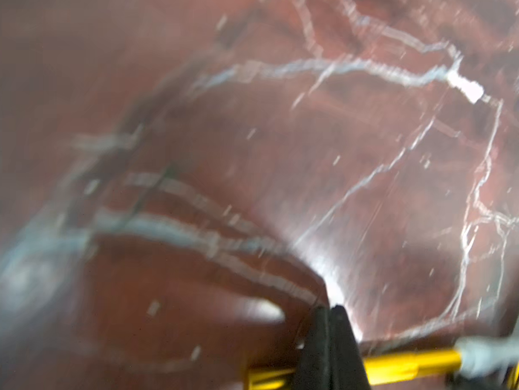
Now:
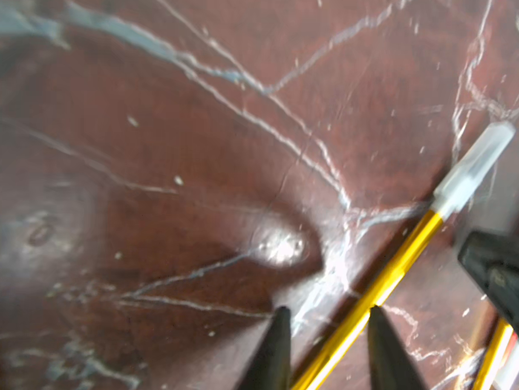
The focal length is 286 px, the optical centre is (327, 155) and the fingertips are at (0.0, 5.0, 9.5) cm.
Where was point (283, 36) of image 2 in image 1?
[302, 198]
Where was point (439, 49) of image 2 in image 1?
[449, 177]
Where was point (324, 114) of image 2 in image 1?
[339, 259]
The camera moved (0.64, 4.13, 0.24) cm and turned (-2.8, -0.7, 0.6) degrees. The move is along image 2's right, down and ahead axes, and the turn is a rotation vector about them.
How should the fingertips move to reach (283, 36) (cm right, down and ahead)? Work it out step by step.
Same point in image 1: (302, 198)
Lens distortion: small
With the camera's turn undone = (302, 198) rotated by (2.8, 0.7, -0.6) degrees = (306, 184)
Parallax in y = 184 - 36 = 148 px
Pixels from centre = 184 - 155 = 29 px
Depth = (focal length * move down - pixels from centre * move ahead) / parallax = (286 * 4.13 - 29 * 0.24) / 148 = (1181.18 - 6.96) / 148 = 1174.22 / 148 = 7.9 cm
Right of the camera ~ -1.2 cm
Down from the camera ~ -3.1 cm
From the fingertips = (right, down, depth) - fingertips = (-1.2, -3.1, 7.9) - (0.0, 5.0, 9.5) = (-1.2, -8.1, -1.6) cm
Would closing now pinch that exact spot? no
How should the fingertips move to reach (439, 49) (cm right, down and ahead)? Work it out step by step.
Same point in image 1: (449, 177)
Lens distortion: small, but non-square pixels can throw off triangulation
Depth ~ 11.3 cm
Right of the camera ~ 4.5 cm
Down from the camera ~ -3.9 cm
From the fingertips = (right, down, depth) - fingertips = (4.5, -3.9, 11.3) - (0.0, 5.0, 9.5) = (4.5, -8.9, 1.8) cm
Would closing now pinch that exact spot? no
